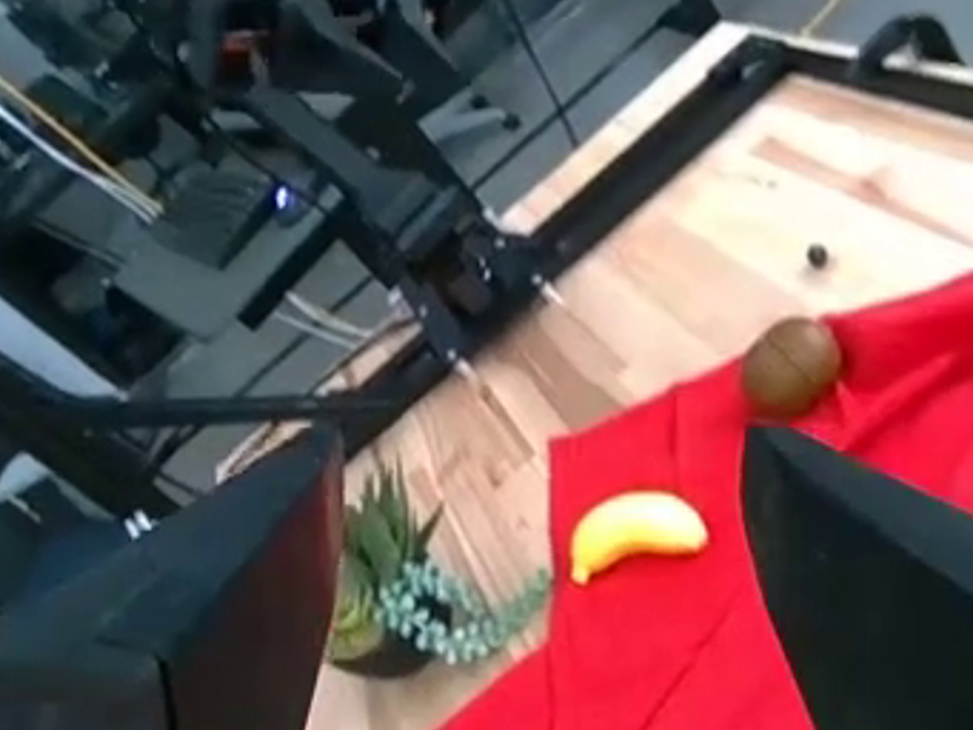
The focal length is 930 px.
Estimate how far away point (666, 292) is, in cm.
76.0
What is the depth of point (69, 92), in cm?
352.1
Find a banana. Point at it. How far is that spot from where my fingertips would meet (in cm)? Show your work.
Where the fingertips would meet: at (556, 460), depth ≈ 10.9 cm
Banana: at (640, 526), depth ≈ 57.2 cm
Ahead = object depth − fingertip depth = 57.2 − 10.9 = 46.3 cm
Right of the fingertips ≈ 9.7 cm
Down from the fingertips ≈ 12.0 cm
Total distance = √(ahead² + right² + down²) = √(46.3² + 9.7² + 12.0²) = 48.8 cm
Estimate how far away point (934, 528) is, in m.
0.075
